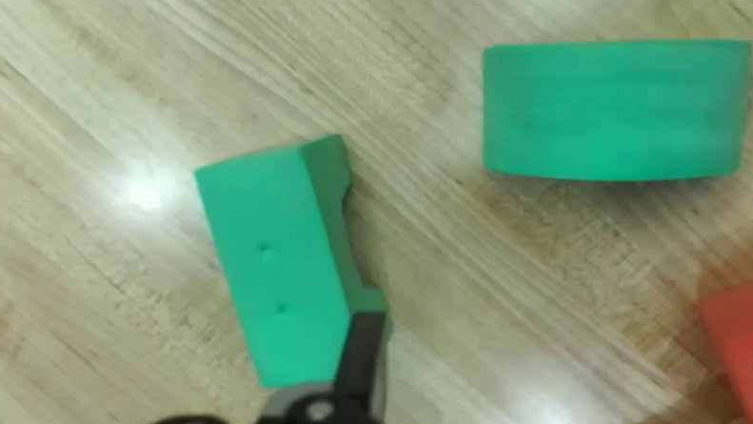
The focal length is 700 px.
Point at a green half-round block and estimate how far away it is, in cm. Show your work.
Position in the image: (604, 109)
Edge pixels: (484, 112), (746, 109)
Size in pixels = √((746 - 484)² + (112 - 109)²) = 262 px
Physical size ≈ 7.5 cm
Distance from the camera = focal length × physical size / size in pixels = 700 × 7.5 / 262 = 20.0 cm
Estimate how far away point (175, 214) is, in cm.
25.8
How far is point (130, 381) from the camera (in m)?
0.281
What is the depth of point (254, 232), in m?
0.216
